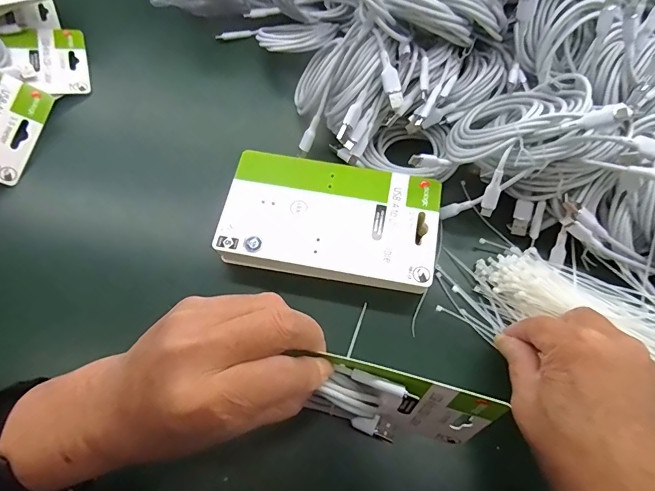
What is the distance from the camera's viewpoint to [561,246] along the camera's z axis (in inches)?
13.60

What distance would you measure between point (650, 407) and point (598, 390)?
0.097ft

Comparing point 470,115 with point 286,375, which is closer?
point 286,375

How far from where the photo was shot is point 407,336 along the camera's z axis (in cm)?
33.9

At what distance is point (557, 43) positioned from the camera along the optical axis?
0.352 m

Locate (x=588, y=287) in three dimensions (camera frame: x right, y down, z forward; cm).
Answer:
(20.6, 3.3, 33.2)

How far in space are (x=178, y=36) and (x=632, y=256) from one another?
0.599m

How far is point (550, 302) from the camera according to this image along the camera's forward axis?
32.5 cm

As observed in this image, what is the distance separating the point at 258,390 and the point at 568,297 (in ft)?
0.831

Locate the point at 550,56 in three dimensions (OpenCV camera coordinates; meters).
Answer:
(0.189, -0.161, 0.357)

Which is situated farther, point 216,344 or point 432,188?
point 432,188

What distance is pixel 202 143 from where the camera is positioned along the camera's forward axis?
755 mm

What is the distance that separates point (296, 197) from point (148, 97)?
1.436ft

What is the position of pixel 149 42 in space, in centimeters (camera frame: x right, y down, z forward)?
(-24.9, -28.3, 58.5)

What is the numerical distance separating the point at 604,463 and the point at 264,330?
7.28 inches

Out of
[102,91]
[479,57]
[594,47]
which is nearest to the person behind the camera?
[594,47]

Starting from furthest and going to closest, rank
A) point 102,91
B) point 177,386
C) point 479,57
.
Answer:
point 102,91 → point 479,57 → point 177,386

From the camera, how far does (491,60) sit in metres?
0.375

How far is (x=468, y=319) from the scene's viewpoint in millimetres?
345

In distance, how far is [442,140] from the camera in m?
0.390

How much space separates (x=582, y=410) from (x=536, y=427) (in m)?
0.029

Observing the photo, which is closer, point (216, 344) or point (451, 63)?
point (216, 344)

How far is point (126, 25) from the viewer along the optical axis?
0.554 meters
